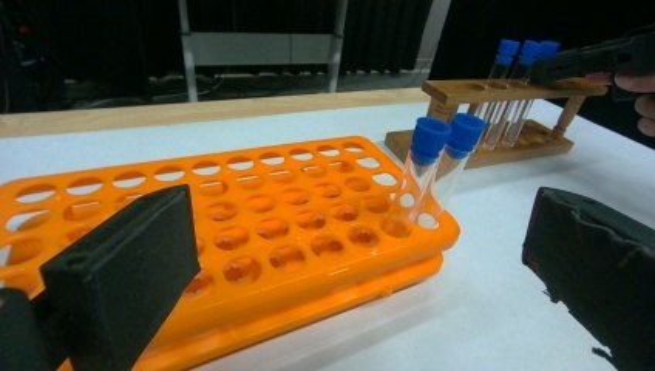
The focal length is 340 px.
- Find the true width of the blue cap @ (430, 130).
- 1.4 centimetres
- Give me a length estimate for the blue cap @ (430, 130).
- 2.3 centimetres
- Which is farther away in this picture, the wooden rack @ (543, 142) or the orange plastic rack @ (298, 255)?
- The wooden rack
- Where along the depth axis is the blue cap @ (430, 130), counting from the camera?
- 15.2 centimetres
